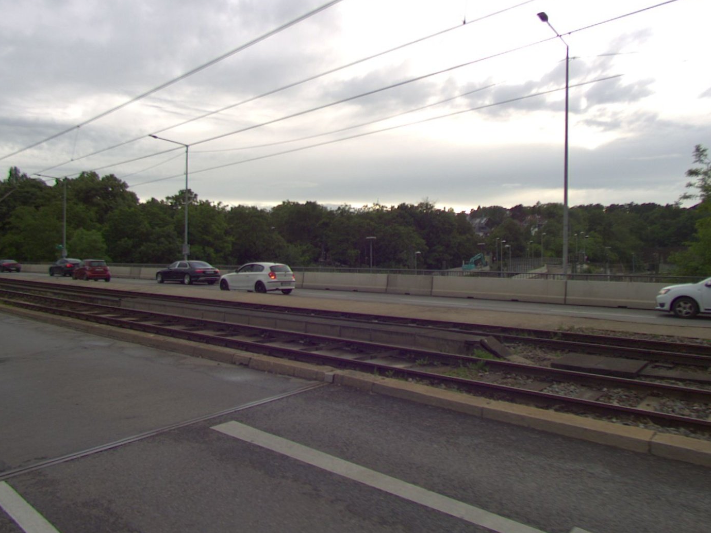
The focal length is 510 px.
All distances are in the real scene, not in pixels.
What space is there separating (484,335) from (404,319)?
10.9 feet

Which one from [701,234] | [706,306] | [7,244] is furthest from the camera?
[7,244]

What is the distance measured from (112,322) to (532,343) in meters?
11.6

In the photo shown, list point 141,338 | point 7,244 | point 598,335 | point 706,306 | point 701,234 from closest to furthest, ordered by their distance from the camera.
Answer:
point 141,338 → point 598,335 → point 706,306 → point 701,234 → point 7,244

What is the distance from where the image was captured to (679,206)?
21.4 m

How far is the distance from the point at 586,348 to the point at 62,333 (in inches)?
437

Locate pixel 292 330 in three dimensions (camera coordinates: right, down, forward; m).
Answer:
(-1.40, 1.37, 11.43)

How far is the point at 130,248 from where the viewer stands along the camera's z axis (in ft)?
240

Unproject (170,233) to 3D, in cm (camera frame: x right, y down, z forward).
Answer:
(-2672, -461, 7385)

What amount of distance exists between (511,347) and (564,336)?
253cm

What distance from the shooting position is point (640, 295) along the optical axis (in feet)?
59.9

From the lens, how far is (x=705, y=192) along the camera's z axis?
777 inches

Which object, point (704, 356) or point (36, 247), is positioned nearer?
point (704, 356)

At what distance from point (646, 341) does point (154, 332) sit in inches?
448

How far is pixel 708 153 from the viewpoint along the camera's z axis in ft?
68.9

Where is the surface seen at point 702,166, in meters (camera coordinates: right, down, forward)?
(14.16, -4.00, 21.05)

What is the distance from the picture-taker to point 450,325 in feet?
44.9

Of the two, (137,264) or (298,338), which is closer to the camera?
(298,338)

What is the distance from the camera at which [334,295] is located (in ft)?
90.7

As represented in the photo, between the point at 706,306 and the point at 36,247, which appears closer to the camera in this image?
the point at 706,306

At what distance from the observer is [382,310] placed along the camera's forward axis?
19.1 m

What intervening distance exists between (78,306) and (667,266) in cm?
2312

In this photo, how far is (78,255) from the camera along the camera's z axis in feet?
217
